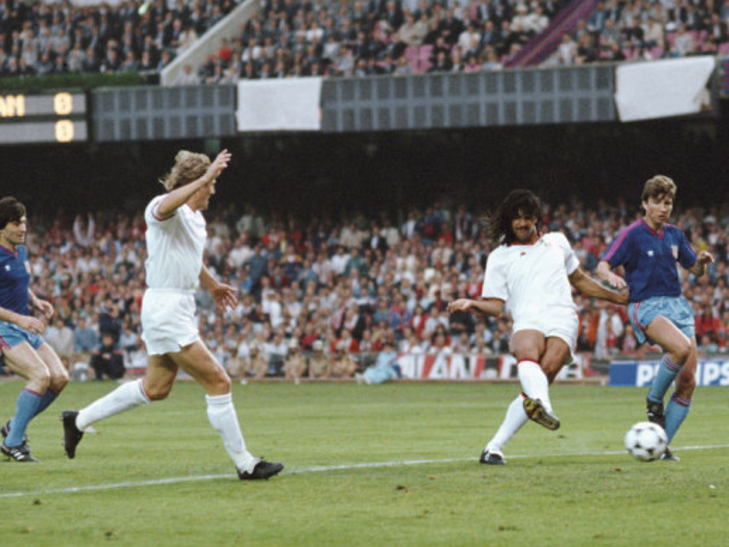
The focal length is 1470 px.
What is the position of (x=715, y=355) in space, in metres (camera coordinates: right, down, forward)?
(6.35, 1.49, 26.65)

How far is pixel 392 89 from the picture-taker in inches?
1319

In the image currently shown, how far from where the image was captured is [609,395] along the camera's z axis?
23.4m

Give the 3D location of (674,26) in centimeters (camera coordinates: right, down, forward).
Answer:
(653, -521, 3099)

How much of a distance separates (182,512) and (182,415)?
36.1 feet

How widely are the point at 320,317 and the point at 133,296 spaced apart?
5.09 meters

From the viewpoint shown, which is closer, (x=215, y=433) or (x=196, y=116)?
(x=215, y=433)

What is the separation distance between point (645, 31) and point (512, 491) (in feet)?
77.6

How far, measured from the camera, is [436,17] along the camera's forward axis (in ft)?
111

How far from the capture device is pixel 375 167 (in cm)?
3682

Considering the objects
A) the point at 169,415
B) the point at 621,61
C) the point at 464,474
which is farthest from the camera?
the point at 621,61

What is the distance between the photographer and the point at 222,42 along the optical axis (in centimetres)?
3701

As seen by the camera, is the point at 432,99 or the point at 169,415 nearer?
the point at 169,415

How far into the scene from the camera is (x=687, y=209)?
32264 mm

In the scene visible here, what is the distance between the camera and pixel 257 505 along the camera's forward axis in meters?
8.45

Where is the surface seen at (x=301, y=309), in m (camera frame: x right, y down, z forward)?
(-1.40, 0.80, 32.45)

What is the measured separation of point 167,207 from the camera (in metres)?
9.41

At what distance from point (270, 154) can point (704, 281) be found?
13151 millimetres

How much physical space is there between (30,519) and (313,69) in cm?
2756

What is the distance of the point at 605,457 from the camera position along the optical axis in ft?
37.9

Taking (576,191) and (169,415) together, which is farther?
(576,191)

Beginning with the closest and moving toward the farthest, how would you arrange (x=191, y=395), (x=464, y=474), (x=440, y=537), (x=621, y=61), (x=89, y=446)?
1. (x=440, y=537)
2. (x=464, y=474)
3. (x=89, y=446)
4. (x=191, y=395)
5. (x=621, y=61)

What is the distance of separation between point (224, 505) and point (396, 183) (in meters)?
28.3
